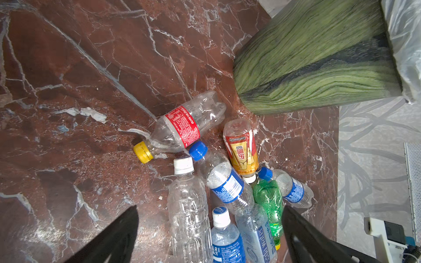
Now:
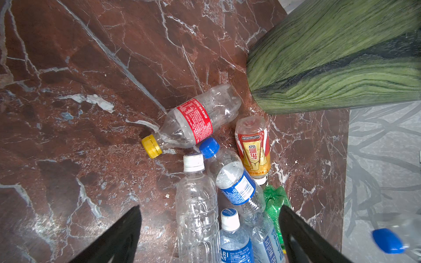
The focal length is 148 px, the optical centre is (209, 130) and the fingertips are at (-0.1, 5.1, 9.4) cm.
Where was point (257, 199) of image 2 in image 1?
[245, 196]
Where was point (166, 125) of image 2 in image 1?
[156, 132]
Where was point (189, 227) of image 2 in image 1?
[181, 226]
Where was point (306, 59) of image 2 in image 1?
[284, 64]
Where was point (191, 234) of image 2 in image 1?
[183, 232]
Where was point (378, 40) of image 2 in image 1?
[341, 47]
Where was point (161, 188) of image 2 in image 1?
[155, 190]
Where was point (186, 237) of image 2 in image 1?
[178, 235]
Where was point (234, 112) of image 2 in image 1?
[221, 116]
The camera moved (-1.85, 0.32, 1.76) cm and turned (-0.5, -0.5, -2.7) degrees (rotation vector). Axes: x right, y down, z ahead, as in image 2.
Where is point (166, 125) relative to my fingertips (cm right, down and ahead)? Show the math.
Same point in image 1: (156, 132)
Lens distortion: small, but non-square pixels can throw off triangulation
Depth ≈ 20.7 cm
Right of the camera = (x - centre x) × depth / focal length = (166 - 209) × 20.7 / 148 = -6.0 cm
Down from the camera = (y - centre y) × depth / focal length = (125 - 130) × 20.7 / 148 = -0.7 cm
From the fingertips = (right, down, depth) - fingertips = (-6.0, -0.7, 20.7) - (-0.1, 5.1, 9.4) = (-5.9, -5.8, 11.3) cm
Is that point where the fingertips would close? no
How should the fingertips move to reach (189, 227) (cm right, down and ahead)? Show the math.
Same point in image 1: (181, 226)
Lens distortion: small
Without the rotation = (181, 226) rotated by (0.5, 0.5, 2.7) degrees = (178, 223)
Disparity in x = 178 - 189 = -11 px
Pixels from centre = 178 - 209 = -31 px
Depth = (focal length × move right - pixels from centre × move ahead) / disparity = (148 × (-1.85) - (-31) × 1.76) / (-11) = (-273.8 - (-54.56)) / (-11) = -219.24 / (-11) = 19.9 cm
Right of the camera ≈ -2.7 cm
Down from the camera ≈ 12.2 cm
From the fingertips = (right, down, depth) - fingertips = (-2.7, 12.2, 19.9) - (-0.1, 5.1, 9.4) = (-2.6, 7.1, 10.5) cm
Is that point where the fingertips would close? no
